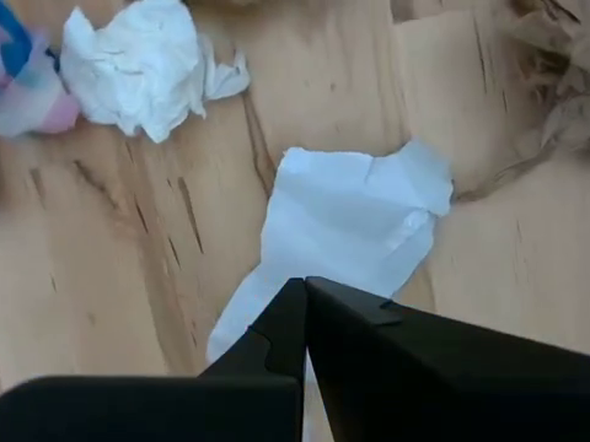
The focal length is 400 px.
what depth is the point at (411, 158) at 7.2 inches.
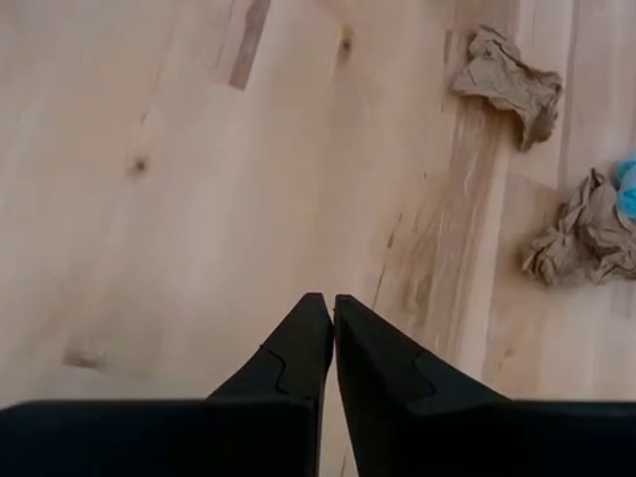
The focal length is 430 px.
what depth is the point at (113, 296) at 7.5 inches.
